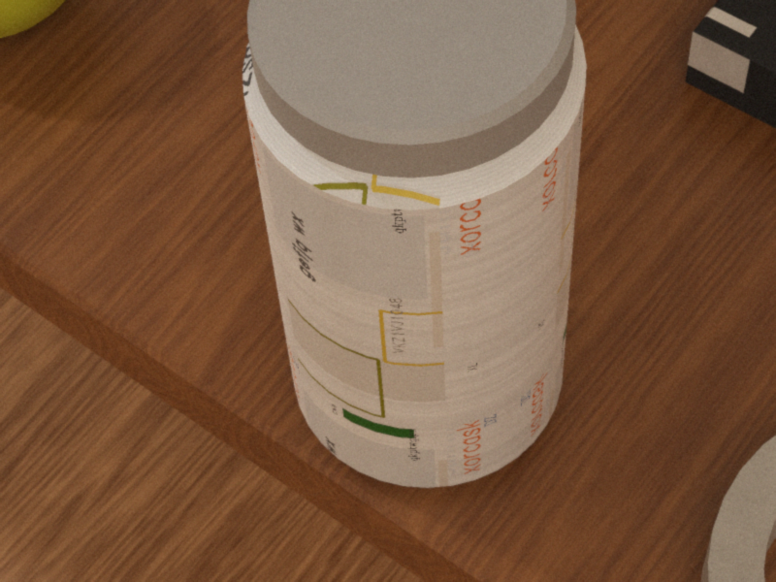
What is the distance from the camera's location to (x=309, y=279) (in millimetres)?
412

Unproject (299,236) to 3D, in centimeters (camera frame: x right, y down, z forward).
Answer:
(-1.9, -1.2, 39.9)

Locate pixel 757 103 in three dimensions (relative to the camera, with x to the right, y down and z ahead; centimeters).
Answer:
(10.6, -5.4, 53.7)

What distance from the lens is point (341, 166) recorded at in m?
0.37

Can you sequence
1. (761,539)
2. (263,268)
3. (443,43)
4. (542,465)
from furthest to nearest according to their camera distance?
(263,268), (542,465), (761,539), (443,43)

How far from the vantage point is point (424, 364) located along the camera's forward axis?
42.5 centimetres

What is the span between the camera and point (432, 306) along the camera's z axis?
1.323 ft

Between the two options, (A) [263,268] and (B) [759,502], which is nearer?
(B) [759,502]

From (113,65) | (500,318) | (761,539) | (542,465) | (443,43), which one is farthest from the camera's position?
(113,65)

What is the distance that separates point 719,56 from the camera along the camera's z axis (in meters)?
0.53

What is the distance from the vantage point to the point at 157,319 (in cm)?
51.6

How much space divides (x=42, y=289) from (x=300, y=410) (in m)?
0.09

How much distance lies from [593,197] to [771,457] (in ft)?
0.34

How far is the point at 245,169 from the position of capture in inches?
21.33

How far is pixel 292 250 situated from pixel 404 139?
0.06 metres

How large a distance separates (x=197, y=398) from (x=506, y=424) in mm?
96

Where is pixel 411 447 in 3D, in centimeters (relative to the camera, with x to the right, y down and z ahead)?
(0.6, 3.9, 46.1)

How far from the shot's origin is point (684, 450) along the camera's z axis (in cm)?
48.8

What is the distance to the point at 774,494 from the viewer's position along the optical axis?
455mm

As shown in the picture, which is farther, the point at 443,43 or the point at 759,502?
the point at 759,502

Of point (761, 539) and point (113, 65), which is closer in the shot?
point (761, 539)

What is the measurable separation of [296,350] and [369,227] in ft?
0.27
